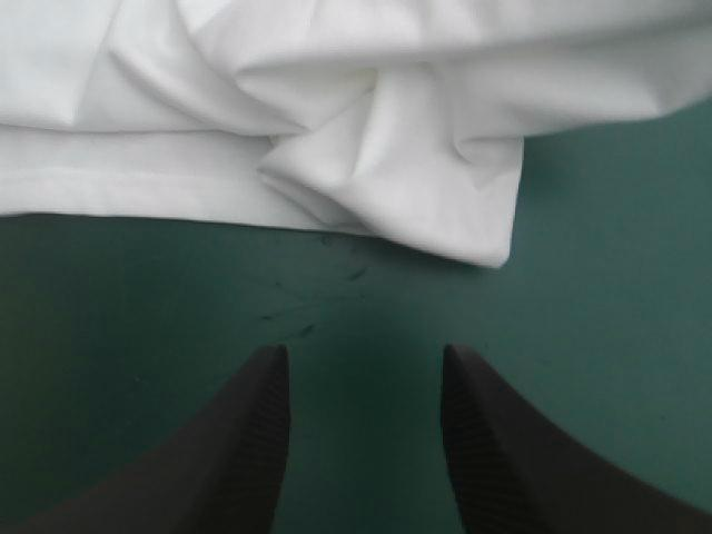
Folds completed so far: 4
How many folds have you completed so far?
4 folds

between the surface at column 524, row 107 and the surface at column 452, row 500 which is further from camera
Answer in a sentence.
The surface at column 452, row 500 is further.

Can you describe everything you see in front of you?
A white, rumpled cloth lies across the top of my view, with folds in it and a corner pointing down toward the middle. Below it is a dark green surface with a few small dark marks. My two dark gripper fingers reach up from the bottom edge, open and with nothing between them.

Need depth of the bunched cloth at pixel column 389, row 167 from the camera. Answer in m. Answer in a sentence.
I'd estimate 0.213 m.

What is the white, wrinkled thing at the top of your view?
A piece of cloth

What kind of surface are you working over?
A plain dark green surface

